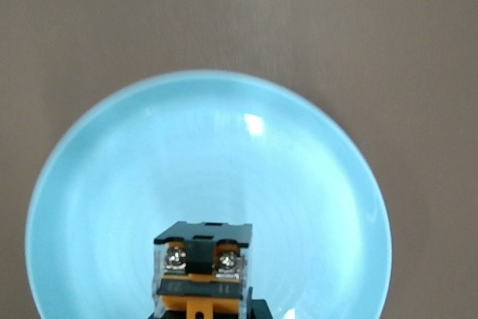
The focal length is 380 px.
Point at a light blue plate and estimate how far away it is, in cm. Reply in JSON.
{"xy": [192, 146], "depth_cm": 19.6}
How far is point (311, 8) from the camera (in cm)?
19.1
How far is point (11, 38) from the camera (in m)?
0.195
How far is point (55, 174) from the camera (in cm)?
18.7
